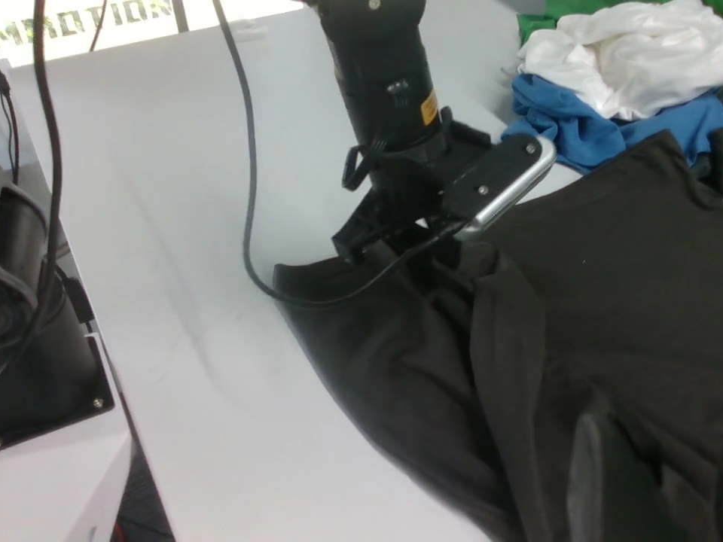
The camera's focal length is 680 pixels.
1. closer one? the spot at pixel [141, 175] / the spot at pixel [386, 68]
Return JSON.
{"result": "spot at pixel [386, 68]"}
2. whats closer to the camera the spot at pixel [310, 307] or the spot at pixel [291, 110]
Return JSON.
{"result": "spot at pixel [310, 307]"}
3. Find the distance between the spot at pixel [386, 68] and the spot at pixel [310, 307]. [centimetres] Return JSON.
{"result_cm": 22.8}
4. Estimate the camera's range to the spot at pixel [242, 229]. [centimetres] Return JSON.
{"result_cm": 66.1}
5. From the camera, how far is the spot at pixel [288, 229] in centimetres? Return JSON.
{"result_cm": 65.7}
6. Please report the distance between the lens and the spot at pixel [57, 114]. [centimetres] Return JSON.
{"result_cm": 84.7}
